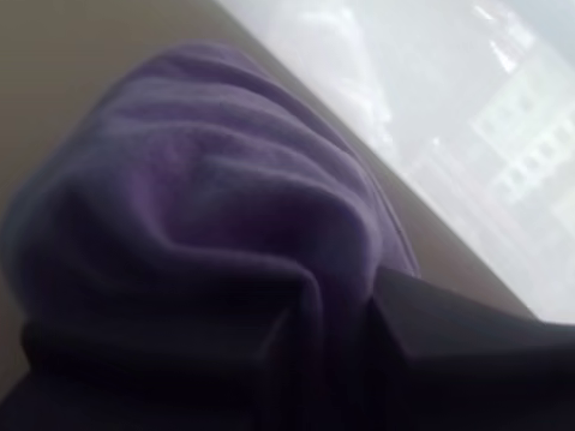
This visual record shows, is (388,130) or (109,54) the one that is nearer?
(109,54)

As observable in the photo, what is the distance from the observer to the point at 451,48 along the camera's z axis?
0.496 m

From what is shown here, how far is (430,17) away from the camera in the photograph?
49.7 centimetres

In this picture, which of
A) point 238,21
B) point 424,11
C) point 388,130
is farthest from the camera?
point 388,130

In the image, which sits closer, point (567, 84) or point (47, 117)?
point (47, 117)

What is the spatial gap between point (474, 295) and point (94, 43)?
39.3cm

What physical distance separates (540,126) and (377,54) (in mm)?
266

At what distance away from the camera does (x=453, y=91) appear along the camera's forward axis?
0.521 metres

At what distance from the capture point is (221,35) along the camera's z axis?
0.379m

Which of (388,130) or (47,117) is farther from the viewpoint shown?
(388,130)

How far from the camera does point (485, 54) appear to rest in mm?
467

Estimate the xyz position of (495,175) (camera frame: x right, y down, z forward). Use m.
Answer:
(0.290, -0.050, 0.525)

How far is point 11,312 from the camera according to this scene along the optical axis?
0.632 ft

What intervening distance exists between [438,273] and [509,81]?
0.312m

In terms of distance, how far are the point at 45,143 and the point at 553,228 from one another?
1.945 ft

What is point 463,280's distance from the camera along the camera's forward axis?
0.319 metres

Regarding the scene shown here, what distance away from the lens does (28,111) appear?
25.9 cm

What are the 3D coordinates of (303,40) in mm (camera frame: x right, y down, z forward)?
(22, -297, 658)

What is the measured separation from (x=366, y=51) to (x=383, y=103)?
0.087 meters

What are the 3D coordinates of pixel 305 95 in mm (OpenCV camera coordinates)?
(16, -112, 376)

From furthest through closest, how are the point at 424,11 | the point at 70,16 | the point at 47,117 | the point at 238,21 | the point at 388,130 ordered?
the point at 388,130, the point at 424,11, the point at 238,21, the point at 70,16, the point at 47,117

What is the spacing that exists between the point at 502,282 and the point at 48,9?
1.643 ft

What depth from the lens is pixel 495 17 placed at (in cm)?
43.6
